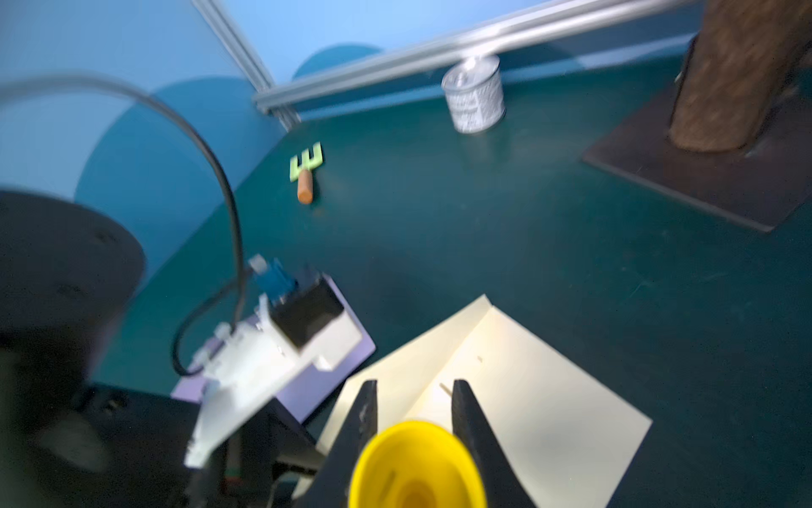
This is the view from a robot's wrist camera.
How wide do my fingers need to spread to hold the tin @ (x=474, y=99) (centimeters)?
About 7.8 centimeters.
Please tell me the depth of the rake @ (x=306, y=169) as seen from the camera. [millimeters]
That's 558 millimeters.
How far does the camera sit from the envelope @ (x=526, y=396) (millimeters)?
Close to 198 millimeters.
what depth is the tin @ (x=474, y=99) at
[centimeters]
About 38.8 centimeters from the camera.
